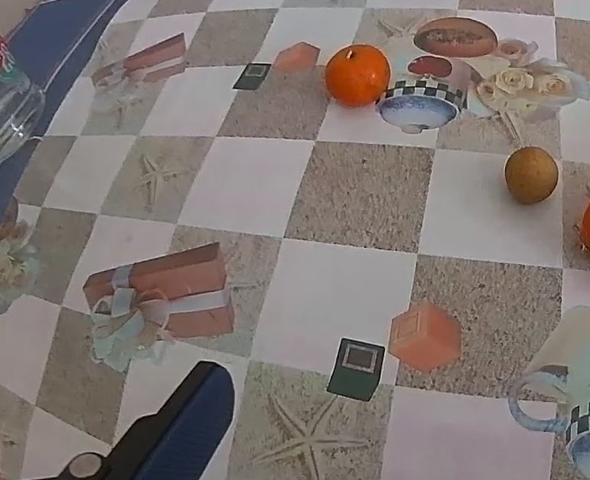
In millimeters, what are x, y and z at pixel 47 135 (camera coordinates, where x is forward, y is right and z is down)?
(350, -214, -81)

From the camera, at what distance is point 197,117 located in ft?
0.979

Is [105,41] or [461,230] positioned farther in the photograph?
[105,41]

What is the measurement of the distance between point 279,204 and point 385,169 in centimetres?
5.8

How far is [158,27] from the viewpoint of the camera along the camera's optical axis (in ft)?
1.193

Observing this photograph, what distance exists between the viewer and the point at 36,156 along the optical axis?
0.341 m

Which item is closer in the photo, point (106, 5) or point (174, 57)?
point (174, 57)

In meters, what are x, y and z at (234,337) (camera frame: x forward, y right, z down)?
(0.217, -0.030, 0.045)

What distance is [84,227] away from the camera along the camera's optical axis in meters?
0.283

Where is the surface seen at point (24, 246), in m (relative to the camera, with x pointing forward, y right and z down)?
(0.297, -0.197, 0.006)

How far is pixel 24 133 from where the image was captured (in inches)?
14.21

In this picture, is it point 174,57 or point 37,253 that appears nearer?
point 37,253

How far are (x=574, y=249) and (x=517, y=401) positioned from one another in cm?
7.6

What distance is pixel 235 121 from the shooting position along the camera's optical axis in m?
0.286

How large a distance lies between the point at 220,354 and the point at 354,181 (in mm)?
109

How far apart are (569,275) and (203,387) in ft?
0.535

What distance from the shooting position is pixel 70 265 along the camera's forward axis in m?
0.273

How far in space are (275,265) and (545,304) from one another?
12.6 cm

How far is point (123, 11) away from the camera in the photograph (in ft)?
1.298

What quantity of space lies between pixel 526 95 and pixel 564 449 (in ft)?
0.621

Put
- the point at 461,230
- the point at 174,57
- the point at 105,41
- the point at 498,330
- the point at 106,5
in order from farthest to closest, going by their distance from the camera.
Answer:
the point at 106,5, the point at 105,41, the point at 174,57, the point at 461,230, the point at 498,330

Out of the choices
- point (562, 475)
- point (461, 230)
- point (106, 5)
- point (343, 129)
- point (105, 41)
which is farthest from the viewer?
point (106, 5)

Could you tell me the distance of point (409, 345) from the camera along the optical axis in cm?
19.0
